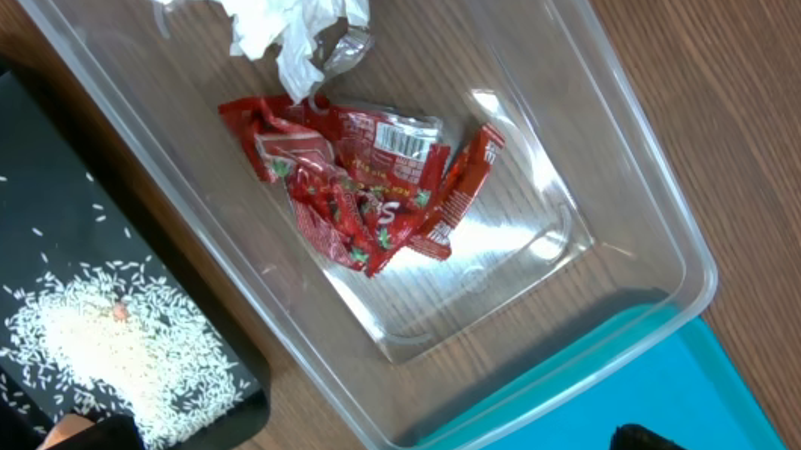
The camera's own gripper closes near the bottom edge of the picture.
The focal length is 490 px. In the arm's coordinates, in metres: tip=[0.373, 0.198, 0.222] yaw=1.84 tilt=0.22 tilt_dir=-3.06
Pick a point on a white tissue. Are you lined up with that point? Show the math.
White tissue: at (275, 18)
Going straight down, the gripper lands at: (360, 244)
Gap right in the picture ≈ -0.043 m
Gap up in the picture ≈ 0.117 m
Picture right, in the arm's axes = (cos(yaw), sin(yaw)) = (cos(1.84), sin(1.84)) = (-0.266, 0.964)
Picture up, in the arm's axes = (-sin(yaw), cos(yaw)) = (-0.964, -0.266)
Move = gap right × picture right + gap up × picture up = -0.043 × (-0.266, 0.964) + 0.117 × (-0.964, -0.266) = (-0.101, -0.073) m
Target = tip + move = (0.373, 0.198) + (-0.101, -0.073) = (0.272, 0.125) m
Length of the move = √((-0.101)² + (-0.073)²) = 0.125 m
Lined up (within 0.02 m)? 0.125 ≥ 0.02, so no
